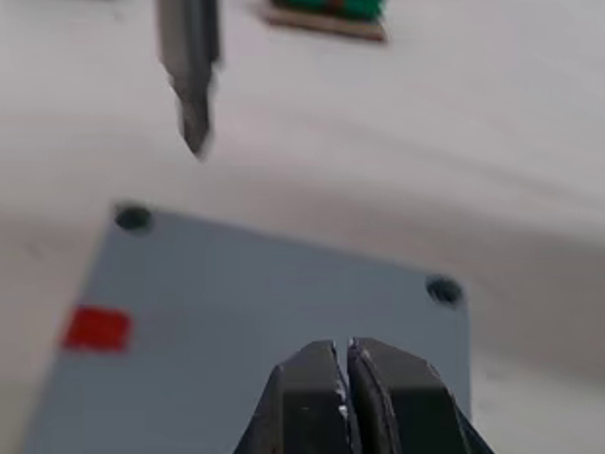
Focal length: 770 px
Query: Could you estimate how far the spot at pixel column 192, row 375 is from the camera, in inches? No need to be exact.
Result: 5 inches
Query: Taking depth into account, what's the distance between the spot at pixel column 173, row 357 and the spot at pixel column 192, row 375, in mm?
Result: 5 millimeters
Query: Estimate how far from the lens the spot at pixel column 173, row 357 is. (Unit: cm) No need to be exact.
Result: 13 centimeters
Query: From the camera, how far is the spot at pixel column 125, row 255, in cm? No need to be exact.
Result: 14 centimeters
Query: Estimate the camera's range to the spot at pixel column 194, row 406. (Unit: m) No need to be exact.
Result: 0.12 meters
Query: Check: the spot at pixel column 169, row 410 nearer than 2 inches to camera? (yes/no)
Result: no
